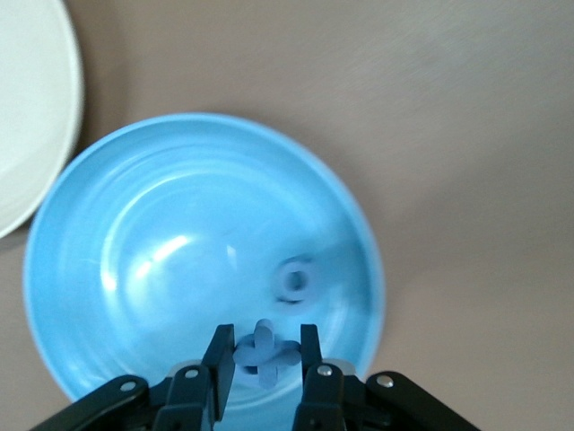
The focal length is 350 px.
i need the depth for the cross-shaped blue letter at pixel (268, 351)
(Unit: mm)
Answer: The camera is 160 millimeters from the cross-shaped blue letter at pixel (268, 351).
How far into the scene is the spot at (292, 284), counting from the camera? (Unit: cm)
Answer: Estimated at 20.4 centimeters.
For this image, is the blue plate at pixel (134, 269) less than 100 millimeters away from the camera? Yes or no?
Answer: No.
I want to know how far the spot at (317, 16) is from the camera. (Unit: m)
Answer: Close to 0.191 meters.
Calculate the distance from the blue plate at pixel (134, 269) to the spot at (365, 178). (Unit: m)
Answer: Somewhere around 0.152 meters.
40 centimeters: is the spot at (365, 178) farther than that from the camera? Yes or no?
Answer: No.
